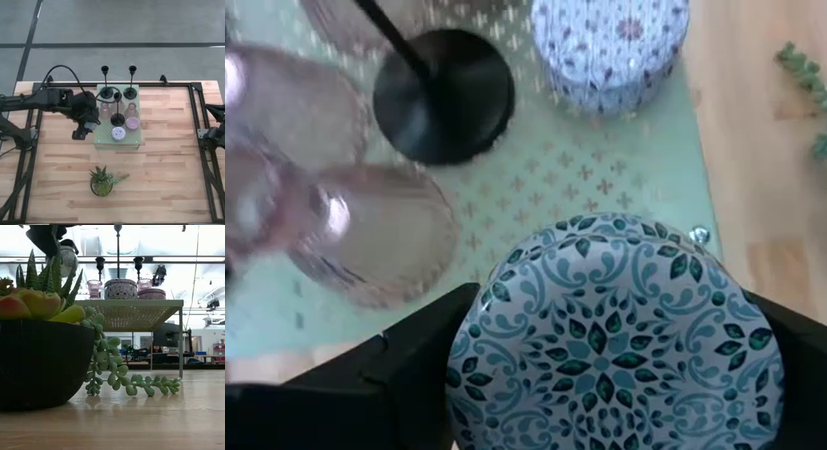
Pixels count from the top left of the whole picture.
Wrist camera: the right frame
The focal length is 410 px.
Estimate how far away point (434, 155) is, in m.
0.19
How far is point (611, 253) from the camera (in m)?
0.07
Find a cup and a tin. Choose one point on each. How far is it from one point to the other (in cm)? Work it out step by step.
Cup: at (611, 340), depth ≈ 7.0 cm
Tin: at (609, 44), depth ≈ 15.6 cm
Difference in the image plane ≈ 9.1 cm
Depth difference = 15.6 − 7.0 = 8.6 cm
Distance = √(difference in the image plane² + depth difference²) = √(9.1² + 8.6²) = 12.5 cm
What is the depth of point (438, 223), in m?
0.18
